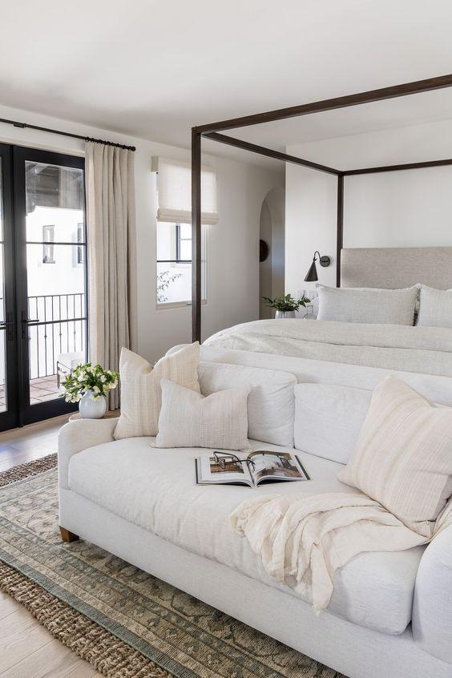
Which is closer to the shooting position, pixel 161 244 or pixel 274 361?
pixel 274 361

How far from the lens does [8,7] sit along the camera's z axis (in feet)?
8.26

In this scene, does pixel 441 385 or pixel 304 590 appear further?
pixel 441 385

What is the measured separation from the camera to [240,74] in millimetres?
3391

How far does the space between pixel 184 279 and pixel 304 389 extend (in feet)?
11.9

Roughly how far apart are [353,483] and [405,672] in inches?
24.7

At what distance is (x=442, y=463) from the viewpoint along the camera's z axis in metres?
1.76

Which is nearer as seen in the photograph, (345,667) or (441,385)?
(345,667)

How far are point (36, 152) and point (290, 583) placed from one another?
3875mm

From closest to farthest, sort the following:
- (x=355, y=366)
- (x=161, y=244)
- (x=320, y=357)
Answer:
1. (x=355, y=366)
2. (x=320, y=357)
3. (x=161, y=244)

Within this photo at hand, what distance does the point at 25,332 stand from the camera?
14.5 ft

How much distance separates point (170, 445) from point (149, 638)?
0.79m

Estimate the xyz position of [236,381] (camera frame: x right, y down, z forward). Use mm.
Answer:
(53, 207, 2732)

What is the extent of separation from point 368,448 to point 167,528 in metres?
0.78

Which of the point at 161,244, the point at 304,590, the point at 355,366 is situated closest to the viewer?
the point at 304,590

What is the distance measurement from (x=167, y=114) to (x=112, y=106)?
43 centimetres

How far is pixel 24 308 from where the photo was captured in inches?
173

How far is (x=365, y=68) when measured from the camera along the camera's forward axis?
3289 mm

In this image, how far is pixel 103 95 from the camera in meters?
3.80

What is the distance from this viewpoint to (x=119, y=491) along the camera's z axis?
2.22 metres

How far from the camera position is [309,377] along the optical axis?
108 inches

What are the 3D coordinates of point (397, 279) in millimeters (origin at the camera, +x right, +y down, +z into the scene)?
(1463, -508, 4723)

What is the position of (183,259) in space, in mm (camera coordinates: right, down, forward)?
(-447, -847, 5895)
